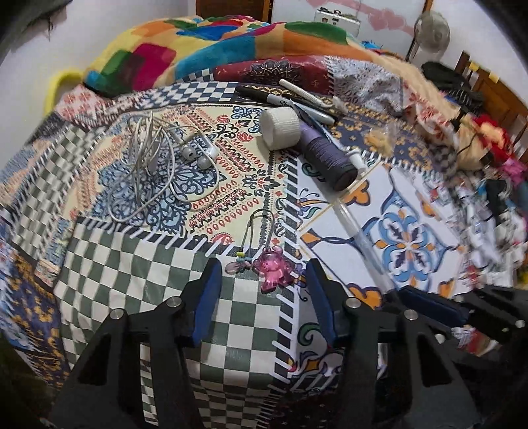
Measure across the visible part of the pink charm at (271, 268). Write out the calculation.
Real span: about 2.2 cm
Edge pixels: (258, 273), (291, 263)
Span in the image = sqrt((291 - 258)^2 + (273 - 263)^2) = 34 px
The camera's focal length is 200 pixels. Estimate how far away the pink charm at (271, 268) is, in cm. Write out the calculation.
Distance = focal length * real span / span in the image = 200 * 2.2 / 34 = 12.9 cm
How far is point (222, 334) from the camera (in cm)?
10.4
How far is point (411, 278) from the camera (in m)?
0.13
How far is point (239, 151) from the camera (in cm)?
17.8
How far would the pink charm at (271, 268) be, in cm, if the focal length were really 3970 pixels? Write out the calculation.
Distance = focal length * real span / span in the image = 3970 * 2.2 / 34 = 256.9 cm
